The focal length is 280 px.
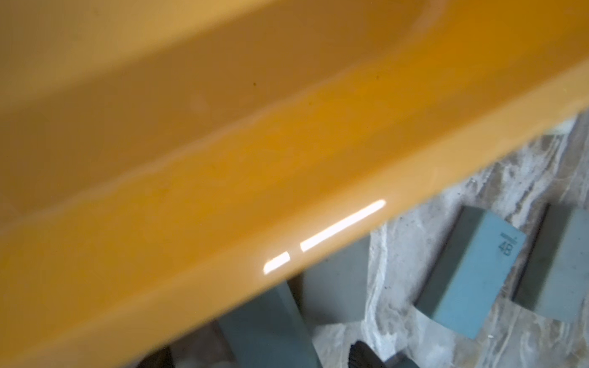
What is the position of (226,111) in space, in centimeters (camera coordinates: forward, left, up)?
(8.5, 2.1, 2.0)

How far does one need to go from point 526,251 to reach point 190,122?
5.87 inches

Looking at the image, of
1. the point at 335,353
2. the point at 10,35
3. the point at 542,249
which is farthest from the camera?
the point at 542,249

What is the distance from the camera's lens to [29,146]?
0.226 ft

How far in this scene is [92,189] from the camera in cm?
7.4

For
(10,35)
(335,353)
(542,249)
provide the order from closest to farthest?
(10,35) → (335,353) → (542,249)

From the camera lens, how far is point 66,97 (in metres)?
0.071

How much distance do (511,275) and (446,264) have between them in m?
0.041

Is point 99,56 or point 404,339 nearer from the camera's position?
point 99,56

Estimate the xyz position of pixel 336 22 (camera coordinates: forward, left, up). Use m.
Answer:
(0.093, -0.012, 0.047)

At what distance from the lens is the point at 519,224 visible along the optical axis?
0.436 ft

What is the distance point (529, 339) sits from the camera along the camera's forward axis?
143 mm

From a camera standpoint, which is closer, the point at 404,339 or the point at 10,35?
the point at 10,35

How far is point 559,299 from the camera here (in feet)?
0.428

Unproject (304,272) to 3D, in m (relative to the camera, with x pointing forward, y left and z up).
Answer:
(0.092, -0.003, -0.027)

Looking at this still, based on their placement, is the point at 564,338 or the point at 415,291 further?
the point at 564,338

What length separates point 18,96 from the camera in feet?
0.221

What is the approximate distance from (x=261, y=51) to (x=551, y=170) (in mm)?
132

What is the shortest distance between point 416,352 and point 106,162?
135mm

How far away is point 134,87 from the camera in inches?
3.00

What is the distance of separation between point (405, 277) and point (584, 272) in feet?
0.259

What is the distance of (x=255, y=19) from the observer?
0.280 feet

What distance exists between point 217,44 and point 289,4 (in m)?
0.025
